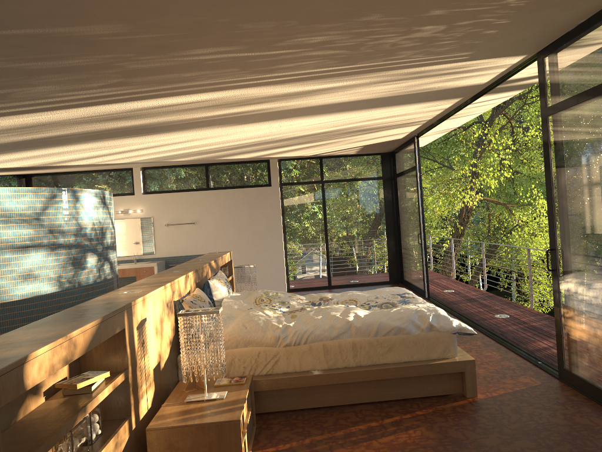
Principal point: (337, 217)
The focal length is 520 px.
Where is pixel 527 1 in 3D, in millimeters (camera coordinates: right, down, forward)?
(960, -1095, 2627)

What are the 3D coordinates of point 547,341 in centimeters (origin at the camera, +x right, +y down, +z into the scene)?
(203, 119, 503)

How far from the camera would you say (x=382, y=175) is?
9844 mm

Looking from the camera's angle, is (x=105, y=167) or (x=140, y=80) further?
(x=105, y=167)

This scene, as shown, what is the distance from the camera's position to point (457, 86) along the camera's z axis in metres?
4.59

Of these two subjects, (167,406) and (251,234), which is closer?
(167,406)

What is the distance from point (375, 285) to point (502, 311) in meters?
3.44

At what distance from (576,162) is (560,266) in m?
0.80

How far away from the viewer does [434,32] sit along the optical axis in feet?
9.16

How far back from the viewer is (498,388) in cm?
384

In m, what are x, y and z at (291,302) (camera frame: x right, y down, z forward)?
(-0.40, 0.74, 4.61)

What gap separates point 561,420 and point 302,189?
7034 mm

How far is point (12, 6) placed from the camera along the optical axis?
5.10 feet

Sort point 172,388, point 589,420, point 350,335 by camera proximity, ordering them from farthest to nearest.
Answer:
point 350,335 → point 172,388 → point 589,420

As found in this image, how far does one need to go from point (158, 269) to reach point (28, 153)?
226 inches

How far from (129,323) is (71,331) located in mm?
656

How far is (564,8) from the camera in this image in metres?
2.90

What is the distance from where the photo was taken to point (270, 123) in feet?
14.1

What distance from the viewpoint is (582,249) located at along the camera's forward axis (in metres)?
3.51

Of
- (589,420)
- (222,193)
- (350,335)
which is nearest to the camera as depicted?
(589,420)

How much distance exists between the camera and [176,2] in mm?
1765

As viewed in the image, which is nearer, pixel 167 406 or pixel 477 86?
pixel 167 406

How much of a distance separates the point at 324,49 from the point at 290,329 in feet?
6.62
